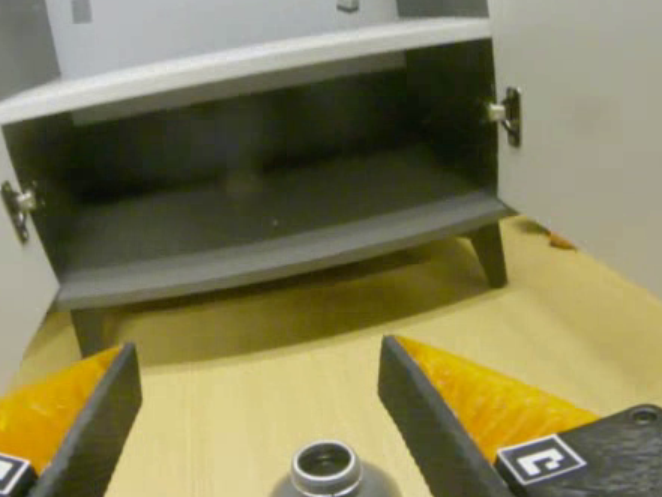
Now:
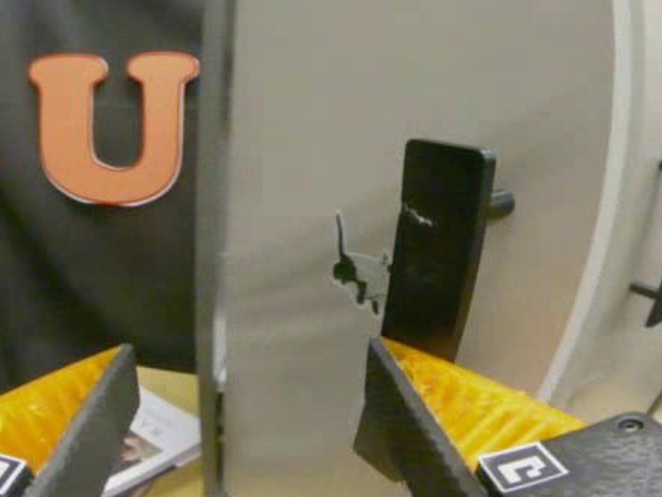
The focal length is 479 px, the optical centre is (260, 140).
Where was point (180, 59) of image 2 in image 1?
out of view
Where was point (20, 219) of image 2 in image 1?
out of view
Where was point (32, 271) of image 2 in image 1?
out of view
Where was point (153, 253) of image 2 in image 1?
hidden
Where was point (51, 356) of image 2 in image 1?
out of view
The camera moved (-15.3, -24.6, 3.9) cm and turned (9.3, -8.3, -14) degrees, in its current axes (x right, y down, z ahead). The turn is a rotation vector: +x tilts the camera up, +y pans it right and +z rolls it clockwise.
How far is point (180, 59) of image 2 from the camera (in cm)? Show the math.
Same point in image 1: out of view, so can't triangulate
Depth by eye ≈ 86.7 cm
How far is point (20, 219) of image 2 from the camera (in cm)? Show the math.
Same point in image 1: out of view, so can't triangulate
Depth by eye ≈ 90.0 cm
